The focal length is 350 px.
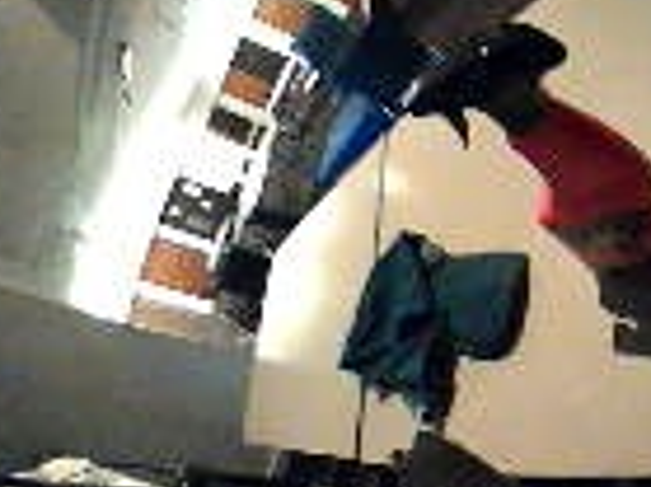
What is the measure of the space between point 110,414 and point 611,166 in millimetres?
2550

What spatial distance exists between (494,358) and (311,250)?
0.890 m

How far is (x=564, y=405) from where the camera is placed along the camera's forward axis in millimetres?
284

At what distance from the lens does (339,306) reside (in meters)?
0.861

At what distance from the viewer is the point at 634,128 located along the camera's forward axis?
0.326m

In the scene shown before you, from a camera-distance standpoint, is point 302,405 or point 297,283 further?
point 297,283

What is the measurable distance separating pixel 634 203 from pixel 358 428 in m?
0.580

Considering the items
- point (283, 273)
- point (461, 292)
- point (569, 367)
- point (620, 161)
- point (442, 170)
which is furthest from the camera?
point (283, 273)

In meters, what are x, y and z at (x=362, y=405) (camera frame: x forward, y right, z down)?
(0.608, 0.066, 0.298)

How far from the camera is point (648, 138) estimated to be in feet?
0.999

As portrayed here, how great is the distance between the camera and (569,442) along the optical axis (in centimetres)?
26.0

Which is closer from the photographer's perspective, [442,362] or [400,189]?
[442,362]

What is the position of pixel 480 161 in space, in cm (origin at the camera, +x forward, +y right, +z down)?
(58.0, 25.8, -15.0)

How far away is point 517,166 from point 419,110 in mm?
362

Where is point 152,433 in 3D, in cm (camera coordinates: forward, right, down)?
(198.9, -117.7, 117.2)

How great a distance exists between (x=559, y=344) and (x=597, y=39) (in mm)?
473

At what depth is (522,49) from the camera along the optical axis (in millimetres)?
156

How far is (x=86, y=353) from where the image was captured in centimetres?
190.9

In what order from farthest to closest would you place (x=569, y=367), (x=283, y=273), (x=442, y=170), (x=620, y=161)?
(x=283, y=273) > (x=442, y=170) > (x=569, y=367) > (x=620, y=161)

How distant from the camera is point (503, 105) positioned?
0.183 metres

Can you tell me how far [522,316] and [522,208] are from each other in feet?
0.517

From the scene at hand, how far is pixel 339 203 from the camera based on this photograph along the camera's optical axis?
3.762 feet

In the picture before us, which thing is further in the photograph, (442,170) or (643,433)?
(442,170)
